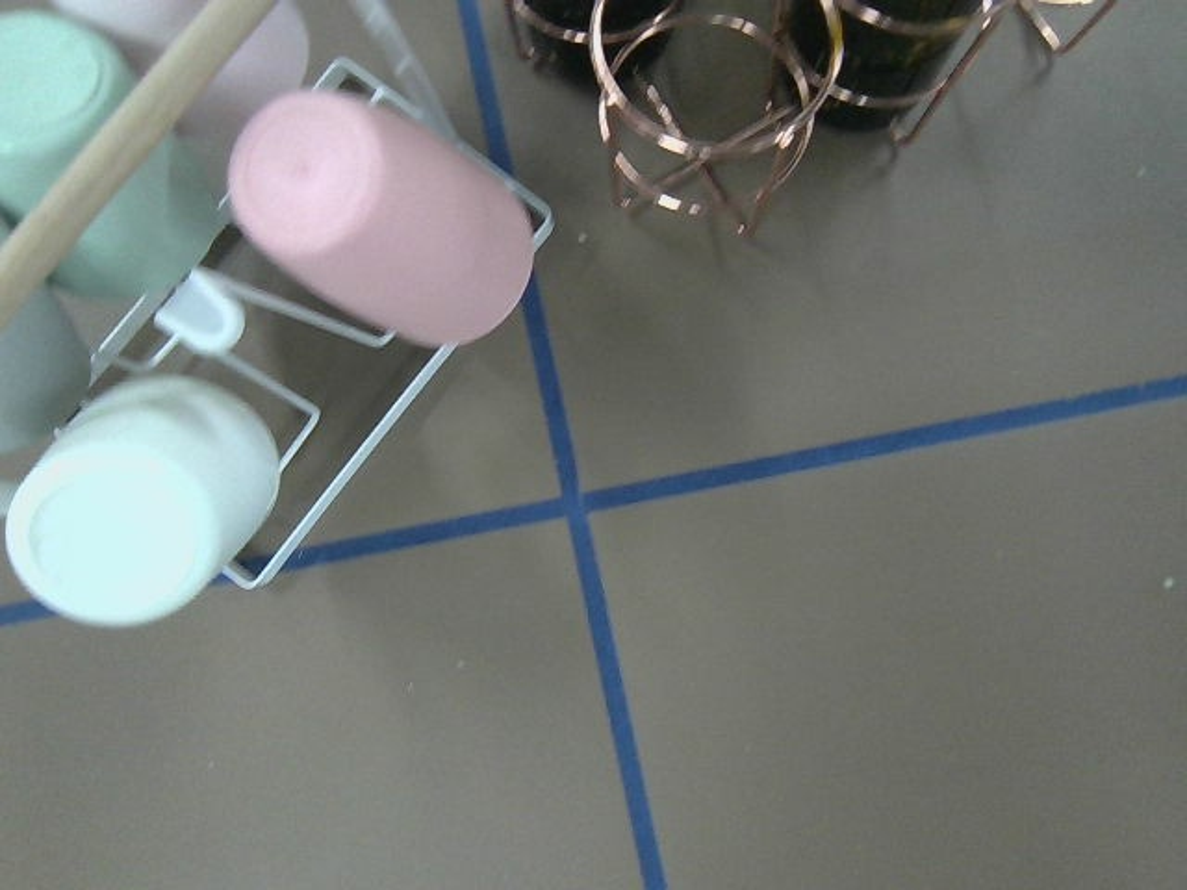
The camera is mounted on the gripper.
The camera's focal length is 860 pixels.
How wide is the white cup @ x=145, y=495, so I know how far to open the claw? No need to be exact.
6cm
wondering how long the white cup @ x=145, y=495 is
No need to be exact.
9cm
